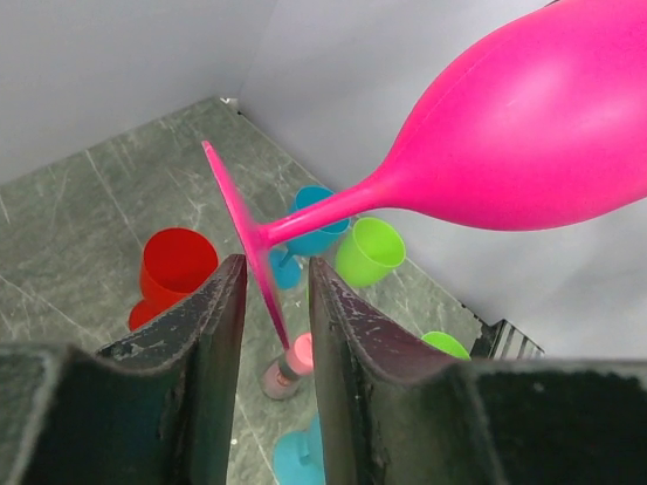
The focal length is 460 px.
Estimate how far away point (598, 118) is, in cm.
13.2
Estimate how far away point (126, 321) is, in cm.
60.2
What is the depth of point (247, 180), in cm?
85.3
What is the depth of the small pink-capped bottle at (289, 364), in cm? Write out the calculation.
Real span ~ 3.6 cm
Opposite edges: (281, 356), (302, 377)
Apparent span = sqrt((302 - 281)**2 + (377 - 356)**2) = 30 px
Distance = focal length * real span / apparent span = 460 * 3.6 / 30 = 55.2 cm
